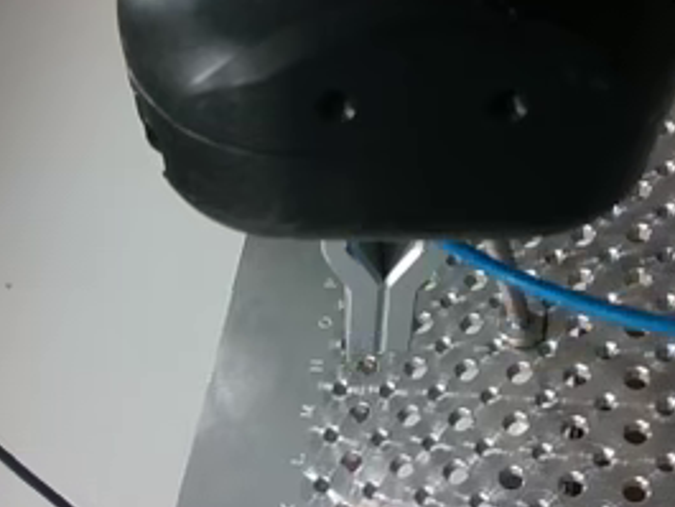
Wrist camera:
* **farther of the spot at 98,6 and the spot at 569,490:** the spot at 98,6
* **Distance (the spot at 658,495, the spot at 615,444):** 2.1cm
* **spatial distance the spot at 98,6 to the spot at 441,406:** 169.3cm
